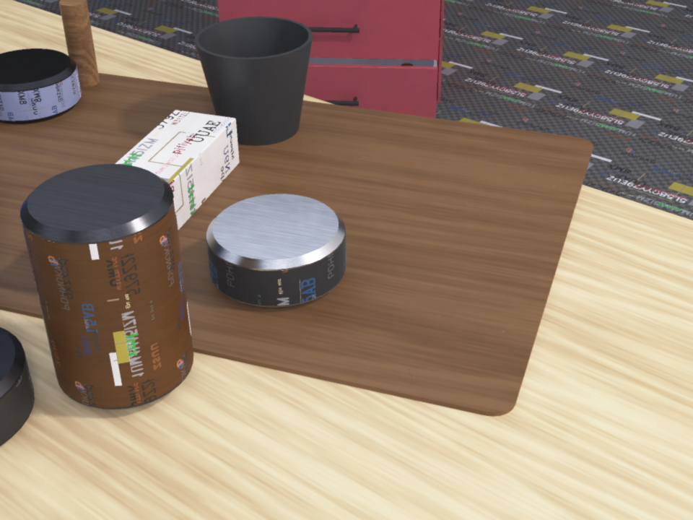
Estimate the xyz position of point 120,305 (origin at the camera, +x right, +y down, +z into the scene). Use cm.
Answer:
(-10.9, 2.2, 47.8)

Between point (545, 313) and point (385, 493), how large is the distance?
0.174 meters

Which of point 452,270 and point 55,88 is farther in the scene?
point 55,88

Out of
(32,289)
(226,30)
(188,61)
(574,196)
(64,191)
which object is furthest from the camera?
(188,61)

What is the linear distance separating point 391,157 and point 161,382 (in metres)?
0.304

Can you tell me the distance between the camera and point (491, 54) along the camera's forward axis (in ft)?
9.197

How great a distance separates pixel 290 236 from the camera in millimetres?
592

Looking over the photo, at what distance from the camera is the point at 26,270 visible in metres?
0.628

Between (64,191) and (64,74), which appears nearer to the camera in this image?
(64,191)

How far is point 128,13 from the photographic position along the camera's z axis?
312.9 cm

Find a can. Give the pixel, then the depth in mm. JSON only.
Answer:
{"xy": [110, 284], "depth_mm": 470}

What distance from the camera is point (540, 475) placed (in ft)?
1.570

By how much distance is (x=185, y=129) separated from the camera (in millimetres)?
709

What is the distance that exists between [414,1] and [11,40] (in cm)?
140.5

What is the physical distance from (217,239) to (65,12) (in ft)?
1.149

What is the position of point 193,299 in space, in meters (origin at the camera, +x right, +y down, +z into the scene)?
(-0.093, 0.024, 0.599)

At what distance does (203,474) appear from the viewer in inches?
18.98

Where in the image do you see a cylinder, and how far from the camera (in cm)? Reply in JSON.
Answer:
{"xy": [80, 40], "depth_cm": 84.5}

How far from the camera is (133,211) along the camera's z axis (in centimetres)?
47.0
